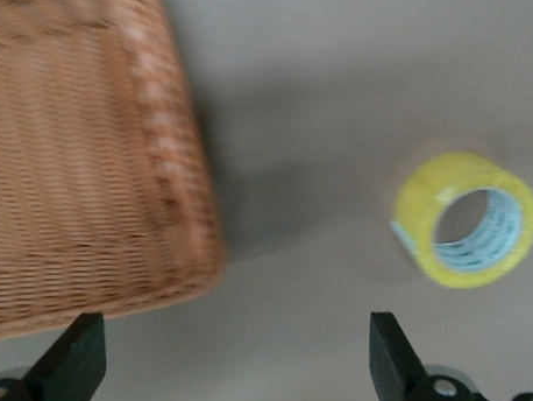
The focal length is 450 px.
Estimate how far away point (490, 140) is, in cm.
39.6
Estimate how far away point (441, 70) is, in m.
0.370
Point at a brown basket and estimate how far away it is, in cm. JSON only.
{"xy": [51, 199], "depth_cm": 36.5}
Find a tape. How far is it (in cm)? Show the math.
Location: (474, 260)
Opposite edges: (416, 169), (514, 267)
Apparent size = sqrt((514 - 416)**2 + (267 - 169)**2) = 139 px
True size ~ 11.9 cm
Depth = focal length * true size / apparent size = 450 * 11.9 / 139 = 38.5 cm
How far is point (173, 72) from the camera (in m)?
0.291
